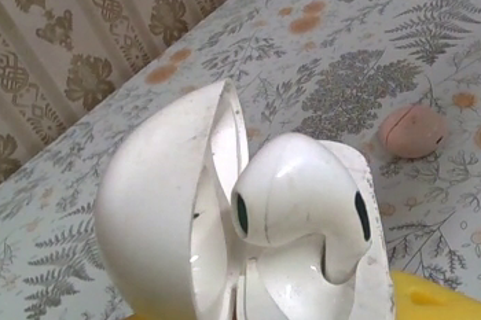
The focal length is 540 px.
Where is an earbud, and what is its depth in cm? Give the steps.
Pixel: (293, 194)
Endpoints: (242, 172), (370, 233)
Apparent size = sqrt((370 - 242)^2 + (233 - 172)^2) = 142 px
Physical size ≈ 1.9 cm
Distance from the camera = focal length * physical size / apparent size = 540 * 1.9 / 142 = 7.2 cm
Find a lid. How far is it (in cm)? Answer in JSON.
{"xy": [168, 239], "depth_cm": 6.4}
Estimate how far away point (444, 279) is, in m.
0.321
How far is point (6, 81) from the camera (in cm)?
55.3
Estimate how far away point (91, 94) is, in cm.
63.4
